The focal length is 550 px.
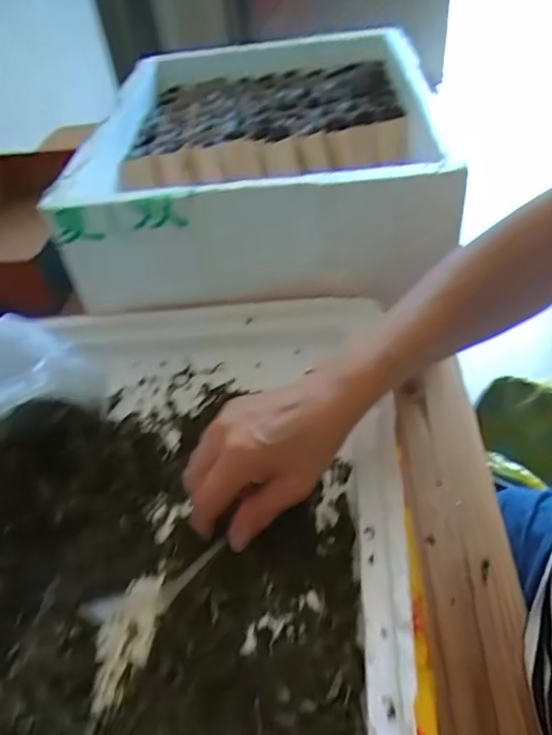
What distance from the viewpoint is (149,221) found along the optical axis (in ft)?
1.536

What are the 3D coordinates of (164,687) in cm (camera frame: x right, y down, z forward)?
(-6.2, 18.0, 30.9)

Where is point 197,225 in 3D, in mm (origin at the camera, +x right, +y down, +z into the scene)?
(-68, -123, 476)

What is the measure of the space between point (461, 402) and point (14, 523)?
37.3 centimetres

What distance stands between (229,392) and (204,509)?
157 mm

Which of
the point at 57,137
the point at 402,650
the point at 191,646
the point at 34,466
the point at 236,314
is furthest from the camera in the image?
the point at 57,137

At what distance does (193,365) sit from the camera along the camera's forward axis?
1.680 feet

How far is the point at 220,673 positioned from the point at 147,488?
0.501ft

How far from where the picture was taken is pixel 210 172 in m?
0.672

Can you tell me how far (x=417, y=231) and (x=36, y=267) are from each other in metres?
0.416

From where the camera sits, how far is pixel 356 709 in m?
0.293

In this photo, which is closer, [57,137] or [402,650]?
[402,650]

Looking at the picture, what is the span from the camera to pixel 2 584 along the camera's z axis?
356mm

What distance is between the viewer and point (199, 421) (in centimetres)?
46.8

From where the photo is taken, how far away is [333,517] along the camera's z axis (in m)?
0.384

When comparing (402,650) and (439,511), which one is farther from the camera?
(439,511)

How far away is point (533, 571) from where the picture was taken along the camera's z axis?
41.5 cm

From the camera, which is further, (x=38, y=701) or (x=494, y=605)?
(x=494, y=605)

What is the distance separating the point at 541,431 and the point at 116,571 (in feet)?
2.487

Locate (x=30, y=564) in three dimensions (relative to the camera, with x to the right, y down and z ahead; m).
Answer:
(-0.165, 0.132, 0.369)

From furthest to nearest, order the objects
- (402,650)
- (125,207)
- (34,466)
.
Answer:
(125,207)
(34,466)
(402,650)

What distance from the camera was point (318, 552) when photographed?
1.216 feet

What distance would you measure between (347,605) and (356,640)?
0.020 m
